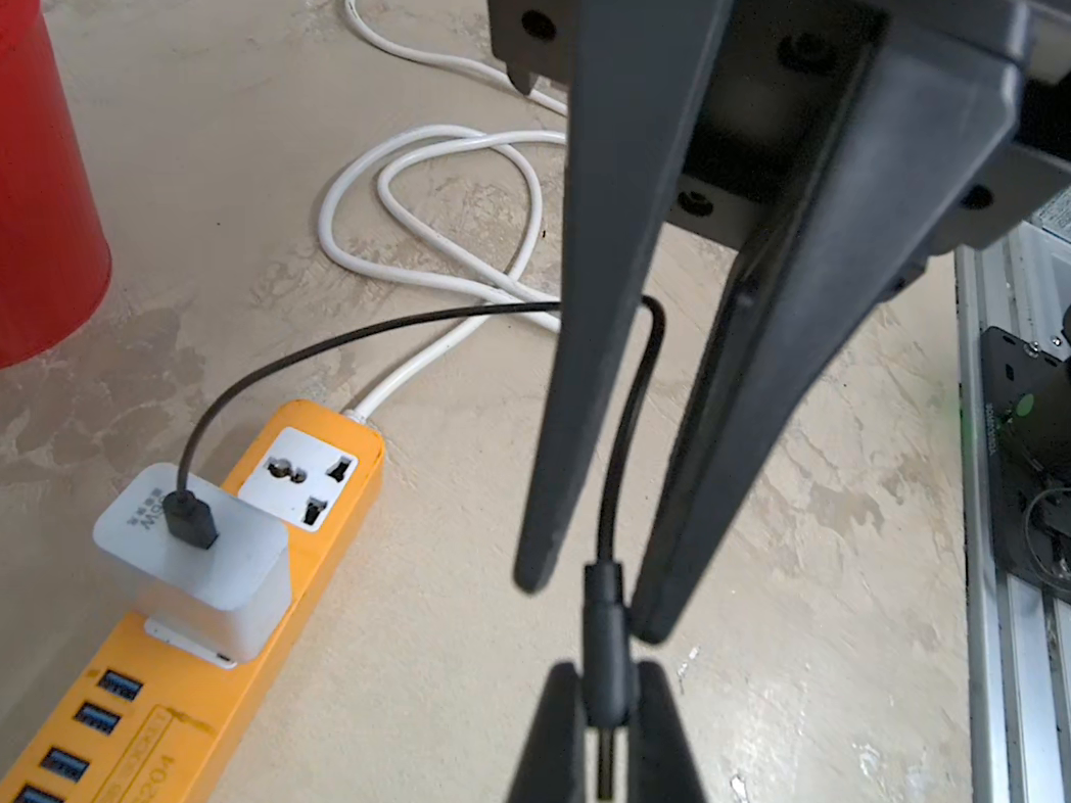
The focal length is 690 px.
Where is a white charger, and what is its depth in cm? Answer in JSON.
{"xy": [213, 594], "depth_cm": 19.8}
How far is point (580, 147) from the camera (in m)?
0.087
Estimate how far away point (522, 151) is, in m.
0.495
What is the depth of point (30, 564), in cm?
25.5
